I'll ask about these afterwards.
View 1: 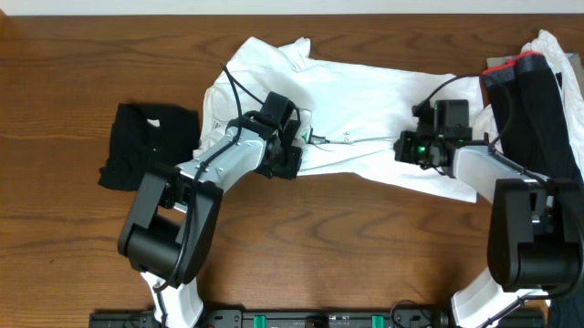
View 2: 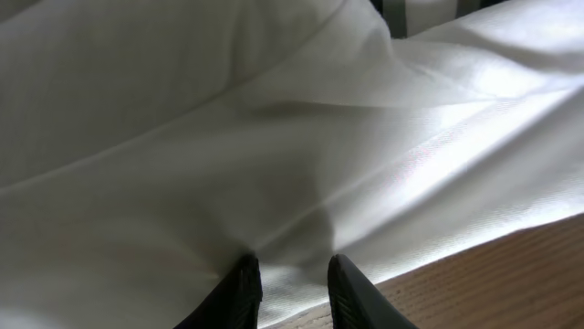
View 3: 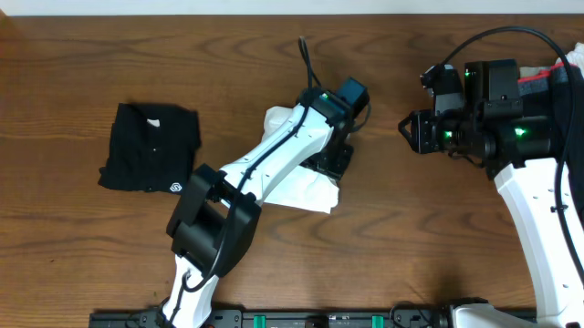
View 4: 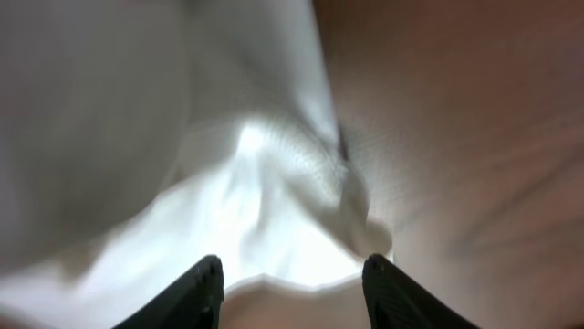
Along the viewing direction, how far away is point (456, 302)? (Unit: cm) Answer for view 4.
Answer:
about 22.5 cm
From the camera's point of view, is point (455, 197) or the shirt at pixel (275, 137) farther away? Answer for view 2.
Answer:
point (455, 197)
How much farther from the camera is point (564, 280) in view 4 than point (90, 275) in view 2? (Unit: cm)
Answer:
13.9 cm
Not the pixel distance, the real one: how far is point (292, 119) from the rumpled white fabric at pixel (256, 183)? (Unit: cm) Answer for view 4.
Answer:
about 4.1 cm
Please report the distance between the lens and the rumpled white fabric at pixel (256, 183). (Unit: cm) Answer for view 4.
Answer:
about 16.2 cm
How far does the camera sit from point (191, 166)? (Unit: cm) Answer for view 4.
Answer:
about 15.4 cm
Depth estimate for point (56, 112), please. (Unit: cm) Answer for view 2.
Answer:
about 7.4 cm
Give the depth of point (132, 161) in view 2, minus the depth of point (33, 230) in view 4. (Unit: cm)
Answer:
-8.5 cm
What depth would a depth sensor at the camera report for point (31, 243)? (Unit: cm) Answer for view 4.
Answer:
about 16.9 cm
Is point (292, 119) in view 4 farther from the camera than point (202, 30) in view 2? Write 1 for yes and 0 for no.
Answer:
1
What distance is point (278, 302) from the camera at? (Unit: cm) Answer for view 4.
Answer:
about 20.9 cm
